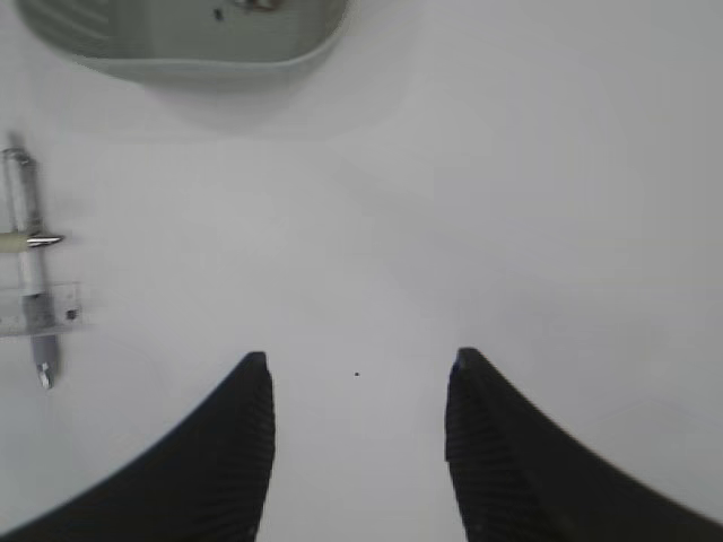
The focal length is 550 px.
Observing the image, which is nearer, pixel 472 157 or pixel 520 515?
pixel 520 515

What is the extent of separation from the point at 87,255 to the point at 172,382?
0.299ft

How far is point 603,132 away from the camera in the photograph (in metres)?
0.353

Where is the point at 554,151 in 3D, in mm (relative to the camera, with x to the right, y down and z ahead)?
(120, -62, 351)

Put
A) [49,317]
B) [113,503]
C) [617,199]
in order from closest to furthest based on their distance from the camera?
[113,503], [49,317], [617,199]

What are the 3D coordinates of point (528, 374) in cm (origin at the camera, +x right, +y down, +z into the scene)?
(10.5, 8.0, 35.6)

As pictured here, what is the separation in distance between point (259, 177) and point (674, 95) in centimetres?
26.7

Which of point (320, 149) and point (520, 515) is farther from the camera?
point (320, 149)

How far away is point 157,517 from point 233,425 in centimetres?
2.3

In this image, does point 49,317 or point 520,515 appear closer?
point 520,515

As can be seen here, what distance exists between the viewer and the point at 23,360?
0.332m

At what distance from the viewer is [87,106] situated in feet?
1.078

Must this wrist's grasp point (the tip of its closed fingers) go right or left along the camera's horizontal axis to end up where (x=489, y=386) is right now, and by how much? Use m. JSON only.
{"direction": "right", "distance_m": 0.023}

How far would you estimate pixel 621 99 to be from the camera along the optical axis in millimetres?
353

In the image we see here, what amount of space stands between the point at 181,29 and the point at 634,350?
13.59 inches

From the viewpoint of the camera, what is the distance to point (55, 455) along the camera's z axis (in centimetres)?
33.6

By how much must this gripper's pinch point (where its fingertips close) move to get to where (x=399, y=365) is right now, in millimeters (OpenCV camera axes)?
(24, 48, 228)

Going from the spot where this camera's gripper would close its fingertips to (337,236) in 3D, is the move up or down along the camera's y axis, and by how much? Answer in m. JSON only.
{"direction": "up", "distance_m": 0.033}

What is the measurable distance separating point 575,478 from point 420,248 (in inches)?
10.90

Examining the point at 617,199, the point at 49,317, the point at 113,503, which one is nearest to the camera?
the point at 113,503

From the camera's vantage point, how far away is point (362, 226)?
0.344 metres

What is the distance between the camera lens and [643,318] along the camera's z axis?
1.183ft

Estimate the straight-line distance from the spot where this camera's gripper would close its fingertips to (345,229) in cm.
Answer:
22.5

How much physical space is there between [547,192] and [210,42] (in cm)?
22.6

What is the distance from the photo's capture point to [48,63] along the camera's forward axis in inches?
12.83

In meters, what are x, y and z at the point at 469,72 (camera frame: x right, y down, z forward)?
(0.066, -0.110, 0.345)

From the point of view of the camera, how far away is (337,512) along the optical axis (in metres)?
0.352
